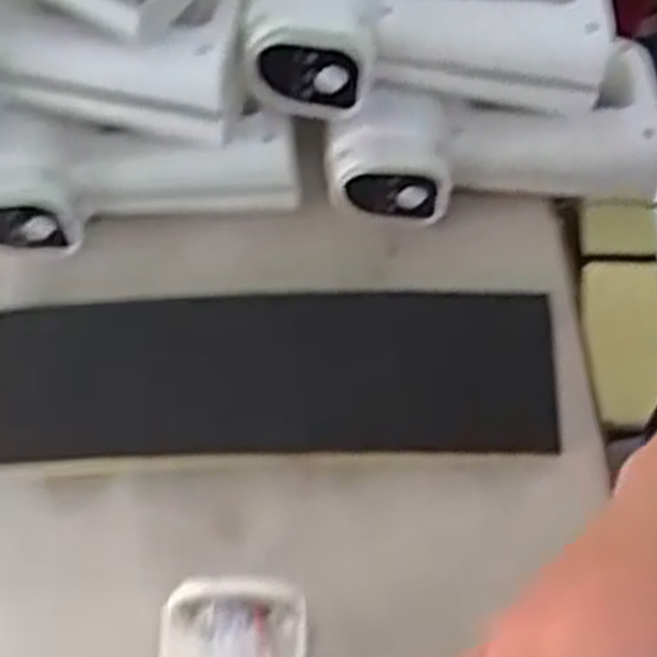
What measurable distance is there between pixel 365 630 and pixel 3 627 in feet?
0.552

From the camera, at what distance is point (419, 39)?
0.515 metres

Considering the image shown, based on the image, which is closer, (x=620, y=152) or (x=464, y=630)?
(x=464, y=630)

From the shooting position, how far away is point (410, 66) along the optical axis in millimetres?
520

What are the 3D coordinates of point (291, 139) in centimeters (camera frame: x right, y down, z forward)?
(-1.9, -10.2, 55.7)

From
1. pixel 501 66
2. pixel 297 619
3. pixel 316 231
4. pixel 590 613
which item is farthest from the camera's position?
pixel 316 231

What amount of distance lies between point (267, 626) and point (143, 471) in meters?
0.106

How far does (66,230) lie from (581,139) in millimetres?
284

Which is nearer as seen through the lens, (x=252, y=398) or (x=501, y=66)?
(x=501, y=66)

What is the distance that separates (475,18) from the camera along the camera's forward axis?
0.518 m

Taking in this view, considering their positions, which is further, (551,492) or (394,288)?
(394,288)

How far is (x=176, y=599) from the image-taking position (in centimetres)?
45.0

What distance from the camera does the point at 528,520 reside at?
492 mm

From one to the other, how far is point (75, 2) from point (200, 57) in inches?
2.39

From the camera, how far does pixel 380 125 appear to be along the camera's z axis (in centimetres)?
54.0

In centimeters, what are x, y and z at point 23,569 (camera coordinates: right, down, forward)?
(-14.3, 11.4, 50.1)

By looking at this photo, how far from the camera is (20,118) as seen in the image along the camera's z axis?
1.792ft

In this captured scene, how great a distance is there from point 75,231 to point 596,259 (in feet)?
2.702

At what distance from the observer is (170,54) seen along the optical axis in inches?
19.86

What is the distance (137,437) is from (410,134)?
0.736ft

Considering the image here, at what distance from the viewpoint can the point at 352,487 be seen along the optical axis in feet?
1.638

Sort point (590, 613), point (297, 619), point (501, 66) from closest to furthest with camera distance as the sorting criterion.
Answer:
point (590, 613) → point (297, 619) → point (501, 66)

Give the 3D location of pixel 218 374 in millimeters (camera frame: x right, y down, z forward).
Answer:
(-59, 25, 566)
